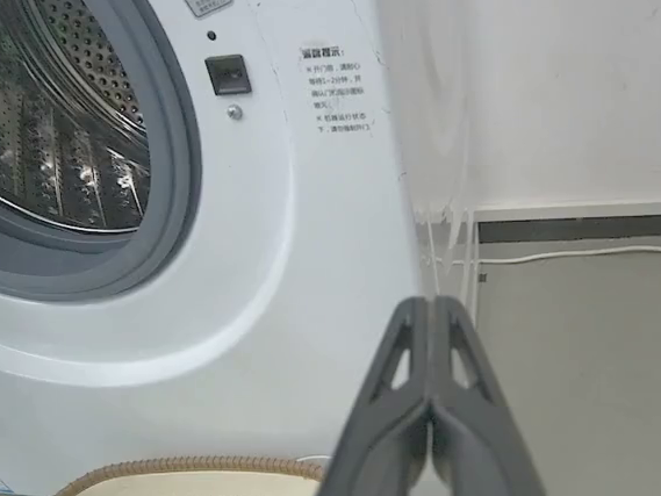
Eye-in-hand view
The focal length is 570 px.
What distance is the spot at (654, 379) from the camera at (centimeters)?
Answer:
65
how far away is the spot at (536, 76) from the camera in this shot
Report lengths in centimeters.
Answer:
78
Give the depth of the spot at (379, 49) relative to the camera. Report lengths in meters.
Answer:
0.30
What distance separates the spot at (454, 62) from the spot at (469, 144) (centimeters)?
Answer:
21
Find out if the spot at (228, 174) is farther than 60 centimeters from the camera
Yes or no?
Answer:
No.
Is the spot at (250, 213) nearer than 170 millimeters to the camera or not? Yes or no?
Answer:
No.
